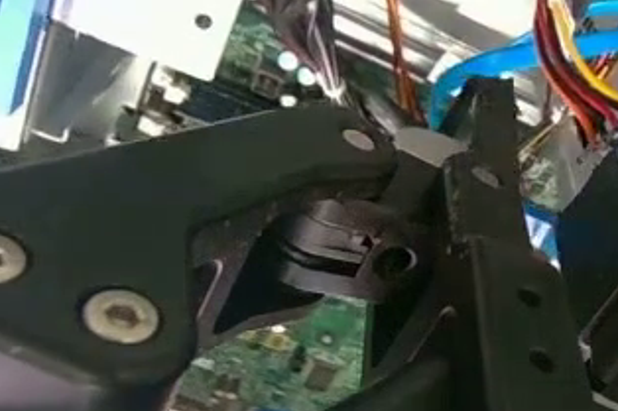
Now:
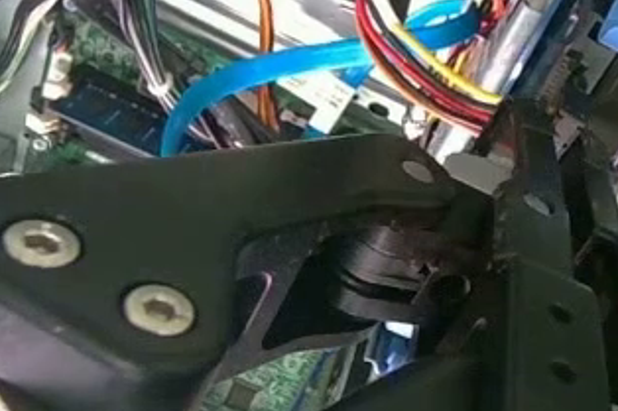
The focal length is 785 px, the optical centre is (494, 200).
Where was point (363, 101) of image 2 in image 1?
hidden
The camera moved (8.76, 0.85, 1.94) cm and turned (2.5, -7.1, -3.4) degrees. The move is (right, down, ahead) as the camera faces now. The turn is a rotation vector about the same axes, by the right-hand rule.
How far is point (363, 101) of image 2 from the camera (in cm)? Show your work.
Same point in image 1: hidden, so can't triangulate
Depth ~ 32.8 cm
